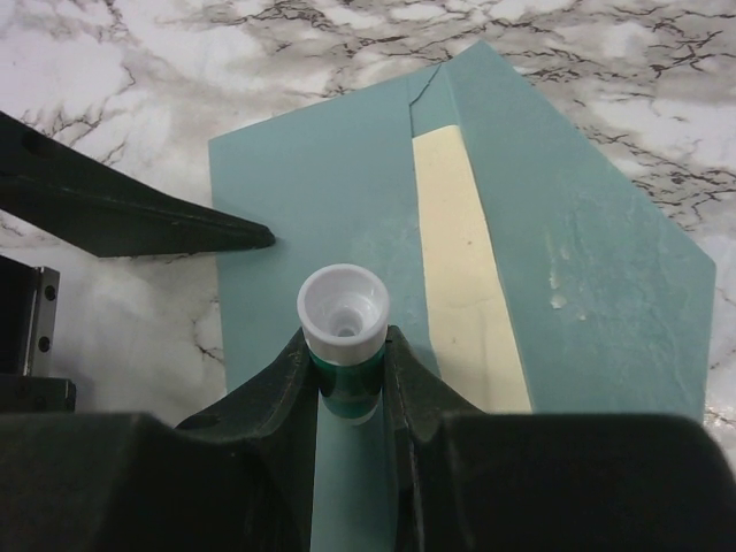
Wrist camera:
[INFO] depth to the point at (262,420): 7.7 cm
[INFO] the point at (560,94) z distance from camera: 17.0 cm
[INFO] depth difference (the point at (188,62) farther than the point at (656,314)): 8.0 cm
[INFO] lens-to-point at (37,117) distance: 24.3 cm
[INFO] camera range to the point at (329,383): 12.2 cm
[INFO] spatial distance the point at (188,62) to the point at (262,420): 21.1 cm
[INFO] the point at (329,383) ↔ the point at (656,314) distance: 10.6 cm
